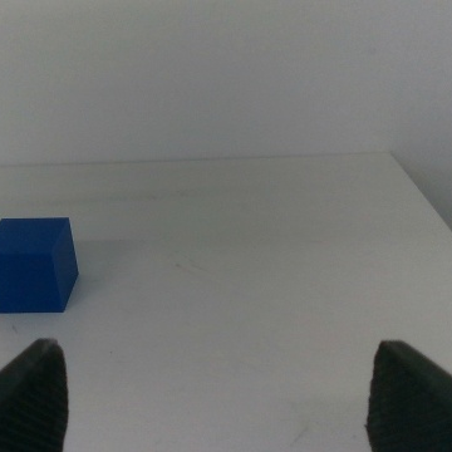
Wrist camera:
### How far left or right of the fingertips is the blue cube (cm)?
11.8 cm left, more or less.

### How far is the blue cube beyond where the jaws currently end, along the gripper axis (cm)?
Roughly 25.5 cm.

